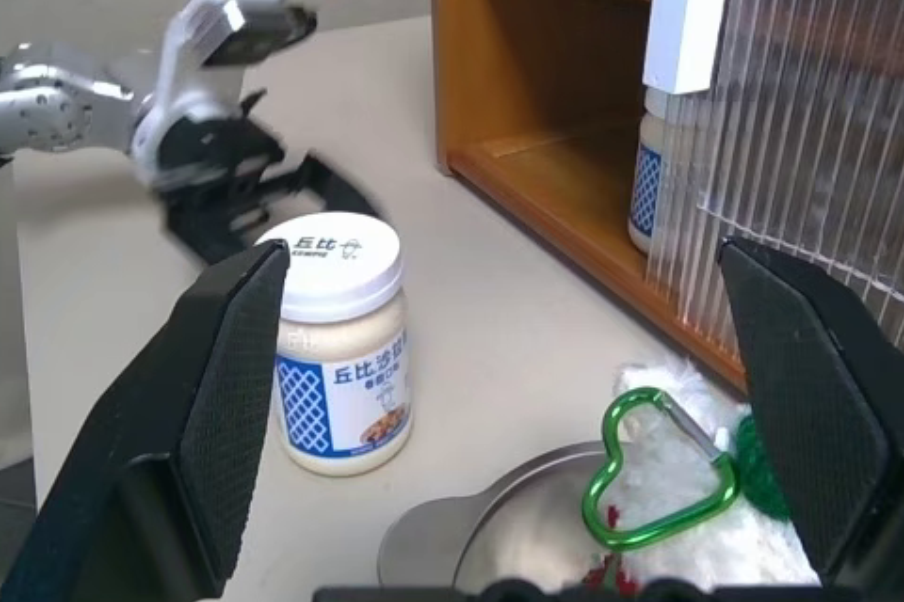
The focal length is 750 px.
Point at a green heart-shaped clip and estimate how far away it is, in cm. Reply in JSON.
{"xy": [618, 540], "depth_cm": 19.7}
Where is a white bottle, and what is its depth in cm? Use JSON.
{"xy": [343, 396], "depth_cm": 28.0}
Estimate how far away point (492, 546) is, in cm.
25.5
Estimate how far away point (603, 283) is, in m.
0.40
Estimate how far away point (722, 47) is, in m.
0.29
